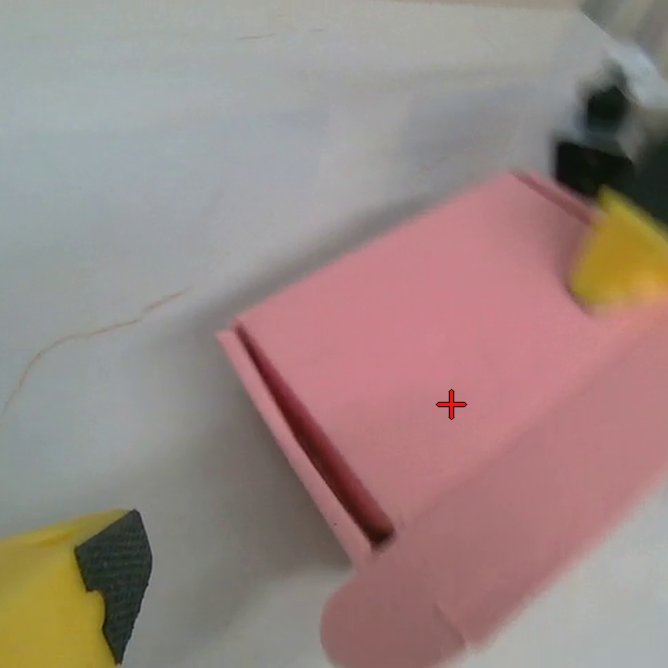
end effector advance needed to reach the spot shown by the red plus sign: 9.1 cm
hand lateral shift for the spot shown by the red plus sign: Right: 1.2 cm
